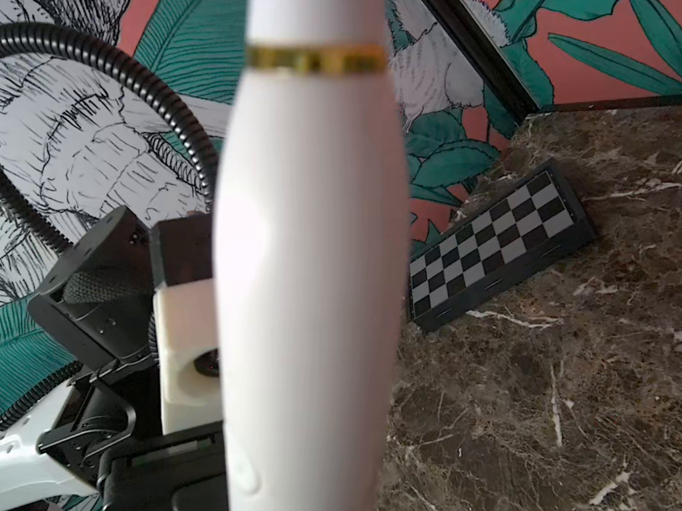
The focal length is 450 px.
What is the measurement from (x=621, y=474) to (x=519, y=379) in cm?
13.2

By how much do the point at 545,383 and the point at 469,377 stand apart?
9.4 centimetres

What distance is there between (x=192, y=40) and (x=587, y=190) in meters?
0.545

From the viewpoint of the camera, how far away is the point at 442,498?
0.494 m

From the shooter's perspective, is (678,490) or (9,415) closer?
(9,415)

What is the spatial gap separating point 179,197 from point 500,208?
1.484 ft

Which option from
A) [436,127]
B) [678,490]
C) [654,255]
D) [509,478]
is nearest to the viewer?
[678,490]

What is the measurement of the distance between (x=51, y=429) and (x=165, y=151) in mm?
449

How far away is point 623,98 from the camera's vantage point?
67.2 centimetres

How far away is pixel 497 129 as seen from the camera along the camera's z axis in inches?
32.79

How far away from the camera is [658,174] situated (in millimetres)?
545

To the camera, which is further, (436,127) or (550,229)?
(436,127)

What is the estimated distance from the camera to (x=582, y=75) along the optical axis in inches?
27.15

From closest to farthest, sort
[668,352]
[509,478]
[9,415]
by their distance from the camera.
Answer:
[9,415] → [668,352] → [509,478]

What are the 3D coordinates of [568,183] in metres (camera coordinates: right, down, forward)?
(0.268, -0.078, 0.583)

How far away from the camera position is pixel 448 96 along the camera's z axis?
0.786m

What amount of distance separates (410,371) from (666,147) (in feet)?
1.259

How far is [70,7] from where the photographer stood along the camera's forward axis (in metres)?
0.556

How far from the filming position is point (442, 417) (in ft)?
1.827

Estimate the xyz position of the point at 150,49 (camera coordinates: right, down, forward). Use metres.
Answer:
(-0.259, -0.257, 0.600)

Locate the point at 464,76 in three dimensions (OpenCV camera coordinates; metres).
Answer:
(0.196, -0.269, 0.788)

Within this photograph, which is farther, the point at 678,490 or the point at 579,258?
the point at 579,258

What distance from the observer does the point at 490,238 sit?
0.624 metres
